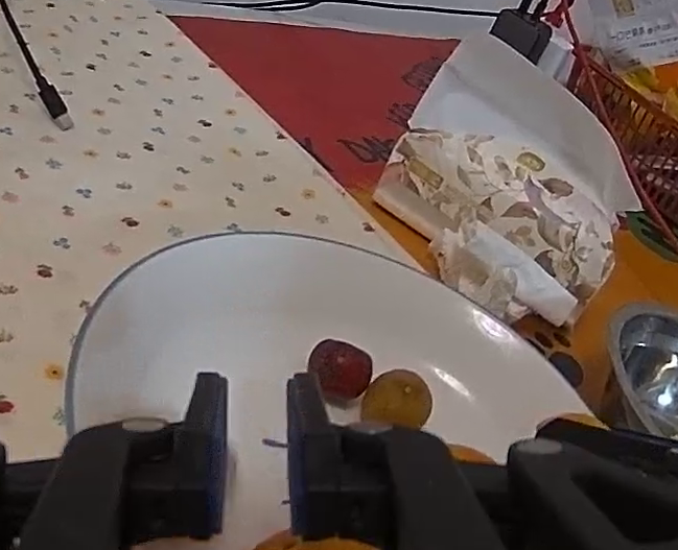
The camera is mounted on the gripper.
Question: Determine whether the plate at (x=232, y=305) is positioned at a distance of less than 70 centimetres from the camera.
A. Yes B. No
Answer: A. Yes

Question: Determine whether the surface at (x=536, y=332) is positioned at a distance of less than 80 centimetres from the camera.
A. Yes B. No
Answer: A. Yes

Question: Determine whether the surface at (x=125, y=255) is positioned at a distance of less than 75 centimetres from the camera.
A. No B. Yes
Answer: B. Yes

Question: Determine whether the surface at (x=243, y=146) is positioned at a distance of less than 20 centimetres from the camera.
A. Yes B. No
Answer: B. No

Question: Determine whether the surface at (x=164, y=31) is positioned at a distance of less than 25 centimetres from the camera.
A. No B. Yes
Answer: A. No

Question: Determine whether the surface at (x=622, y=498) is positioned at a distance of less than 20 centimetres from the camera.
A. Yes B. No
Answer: A. Yes

